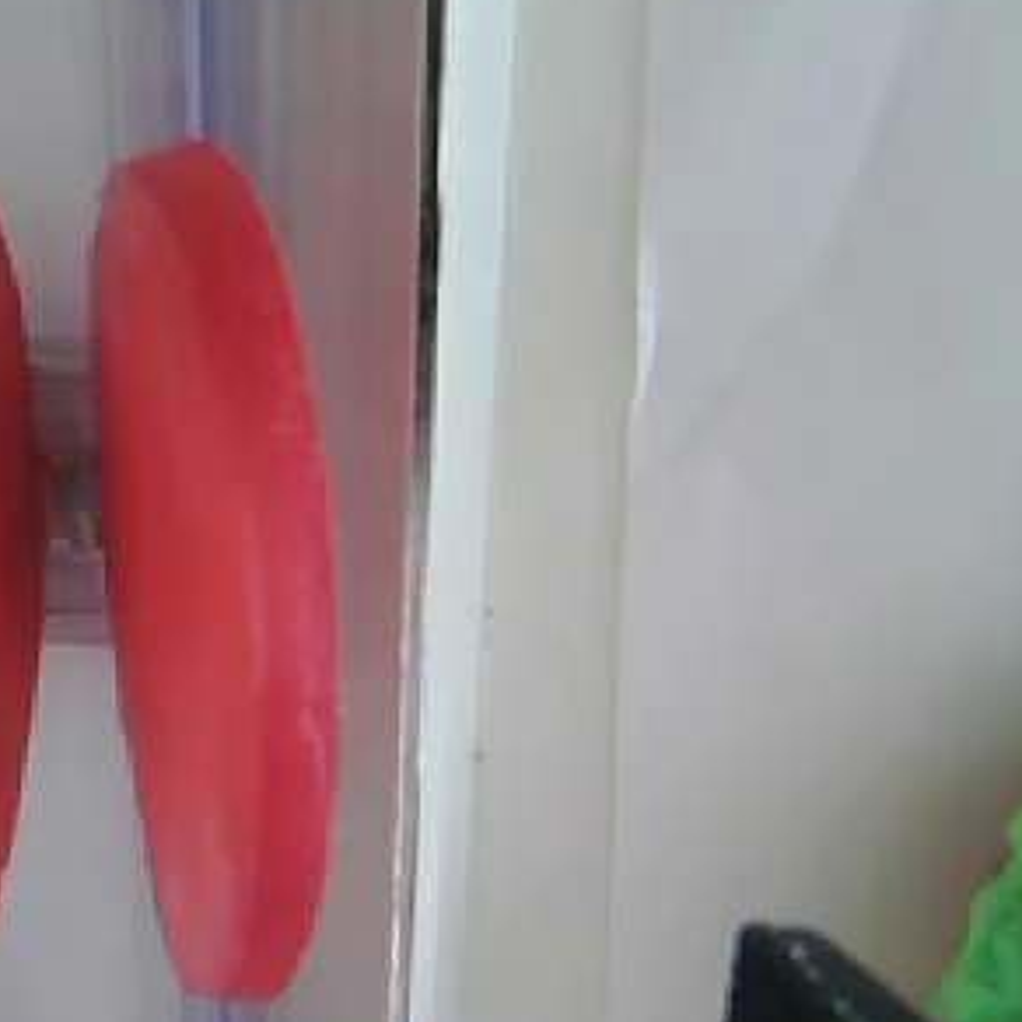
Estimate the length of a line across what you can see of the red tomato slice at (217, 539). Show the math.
Physical size ≈ 7.6 cm
Opposite edges: (197, 144), (242, 994)
Size in the image = √((242 − 197)² + (994 − 144)²) = 851 px
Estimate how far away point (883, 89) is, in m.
0.194
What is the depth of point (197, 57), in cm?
19.6
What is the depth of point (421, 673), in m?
0.221
